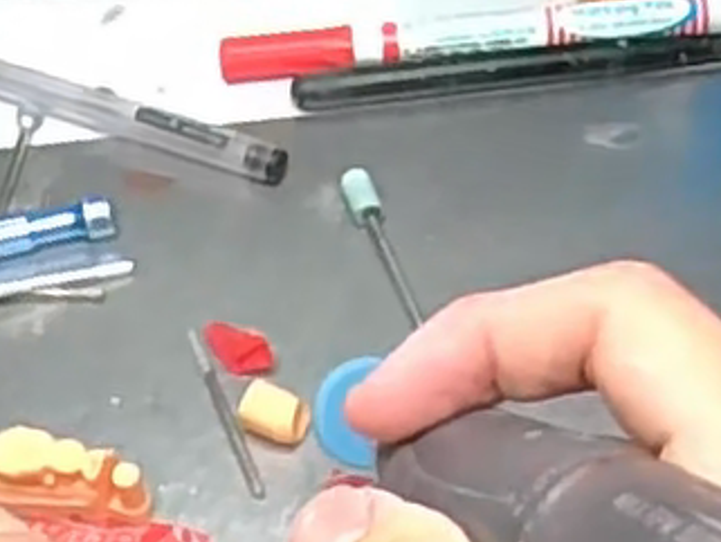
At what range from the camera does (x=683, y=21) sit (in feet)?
1.17

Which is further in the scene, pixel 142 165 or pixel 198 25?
pixel 198 25

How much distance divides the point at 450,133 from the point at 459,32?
0.098 ft

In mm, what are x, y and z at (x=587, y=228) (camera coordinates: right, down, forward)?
(51, -10, 324)

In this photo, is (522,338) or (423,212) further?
(423,212)

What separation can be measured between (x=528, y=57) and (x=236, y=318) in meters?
0.10

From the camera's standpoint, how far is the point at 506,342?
196 mm

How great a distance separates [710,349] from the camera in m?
0.18

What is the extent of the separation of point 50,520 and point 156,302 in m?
0.06

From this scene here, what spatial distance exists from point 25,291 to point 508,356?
15.3cm

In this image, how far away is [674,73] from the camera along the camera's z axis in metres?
0.35

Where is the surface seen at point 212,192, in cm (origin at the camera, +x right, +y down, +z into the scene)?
(-3.4, -1.8, 33.4)

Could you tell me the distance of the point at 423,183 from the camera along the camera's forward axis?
33.2 centimetres

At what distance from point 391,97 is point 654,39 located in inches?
2.62

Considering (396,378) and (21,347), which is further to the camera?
(21,347)

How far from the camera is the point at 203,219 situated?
32.9 cm

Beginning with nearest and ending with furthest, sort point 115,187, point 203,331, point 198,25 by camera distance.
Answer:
point 203,331
point 115,187
point 198,25

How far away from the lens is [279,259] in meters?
0.32

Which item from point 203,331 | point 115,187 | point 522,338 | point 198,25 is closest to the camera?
point 522,338

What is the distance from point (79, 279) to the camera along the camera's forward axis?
31.8 centimetres

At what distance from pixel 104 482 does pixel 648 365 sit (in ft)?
0.41

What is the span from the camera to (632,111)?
1.129 ft

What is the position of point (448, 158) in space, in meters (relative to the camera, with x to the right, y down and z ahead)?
(0.021, -0.026, 0.337)
